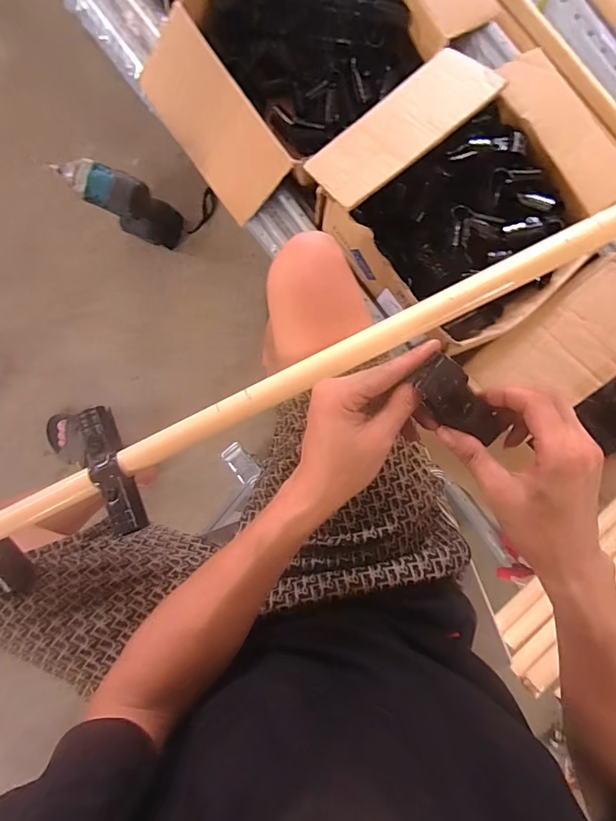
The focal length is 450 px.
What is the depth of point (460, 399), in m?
0.34
